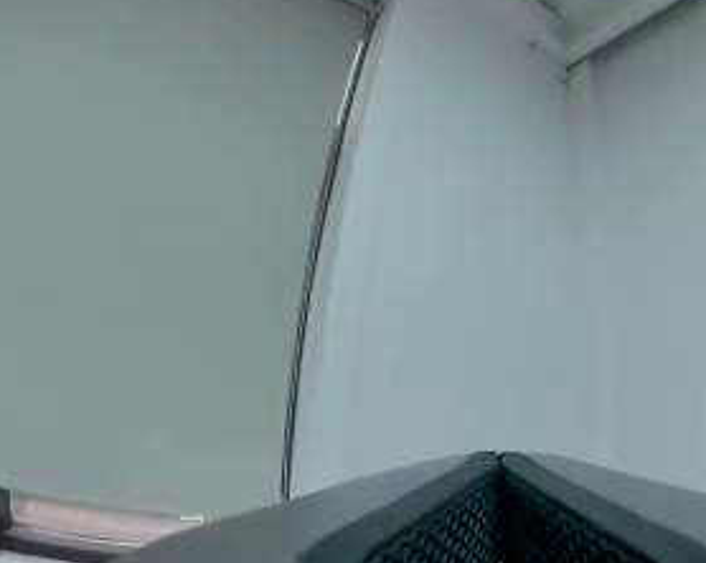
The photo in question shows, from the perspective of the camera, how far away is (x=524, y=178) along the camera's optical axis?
1.428m

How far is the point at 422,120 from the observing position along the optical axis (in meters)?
1.301

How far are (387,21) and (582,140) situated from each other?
1041mm

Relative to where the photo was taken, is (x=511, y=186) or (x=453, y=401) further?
(x=511, y=186)

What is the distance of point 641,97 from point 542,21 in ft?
2.166

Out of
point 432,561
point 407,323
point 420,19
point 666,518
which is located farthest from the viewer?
point 420,19

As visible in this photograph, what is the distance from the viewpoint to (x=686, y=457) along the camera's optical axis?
85.7 cm

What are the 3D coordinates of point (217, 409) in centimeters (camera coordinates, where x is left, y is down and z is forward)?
(39.3, 35.3, 110.9)

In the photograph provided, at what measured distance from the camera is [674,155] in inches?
42.49

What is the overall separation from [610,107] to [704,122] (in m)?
0.511

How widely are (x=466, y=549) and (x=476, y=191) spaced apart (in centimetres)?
137.2

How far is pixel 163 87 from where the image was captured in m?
1.185

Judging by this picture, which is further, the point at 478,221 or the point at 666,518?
the point at 478,221

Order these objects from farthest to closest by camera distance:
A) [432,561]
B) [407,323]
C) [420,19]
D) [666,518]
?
[420,19], [407,323], [432,561], [666,518]

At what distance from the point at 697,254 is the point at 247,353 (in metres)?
1.505

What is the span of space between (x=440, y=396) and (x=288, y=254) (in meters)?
0.646

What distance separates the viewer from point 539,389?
127.7 centimetres

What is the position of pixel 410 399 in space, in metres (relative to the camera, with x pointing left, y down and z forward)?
(-0.157, 0.355, 1.130)

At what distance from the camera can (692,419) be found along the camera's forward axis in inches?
34.31

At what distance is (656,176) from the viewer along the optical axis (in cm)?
114.4

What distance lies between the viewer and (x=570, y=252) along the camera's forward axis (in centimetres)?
144.5

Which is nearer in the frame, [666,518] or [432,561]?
[666,518]

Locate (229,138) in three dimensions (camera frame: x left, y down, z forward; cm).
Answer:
(40.7, -44.4, 123.6)
